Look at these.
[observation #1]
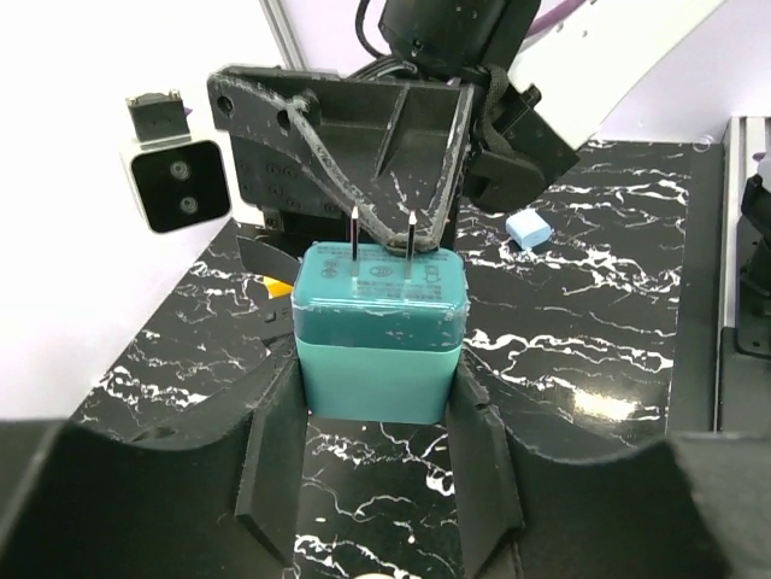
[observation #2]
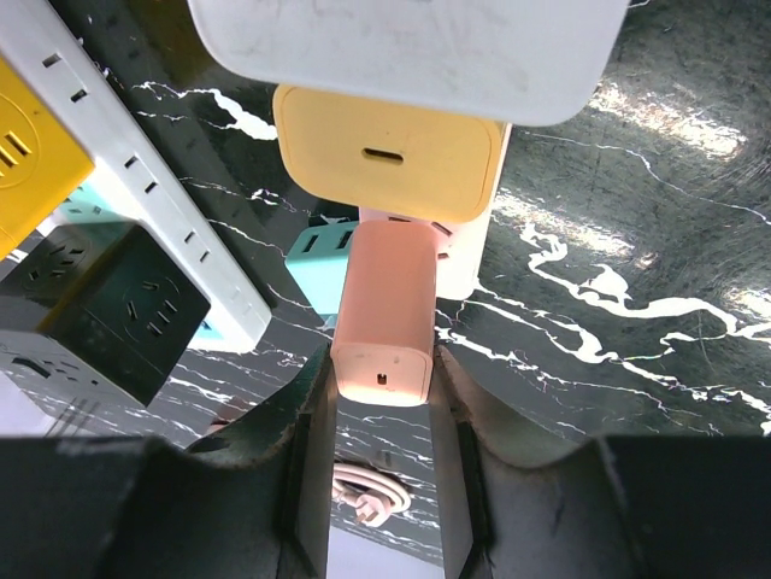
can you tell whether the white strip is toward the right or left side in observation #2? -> Left.
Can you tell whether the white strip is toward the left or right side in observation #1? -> Right.
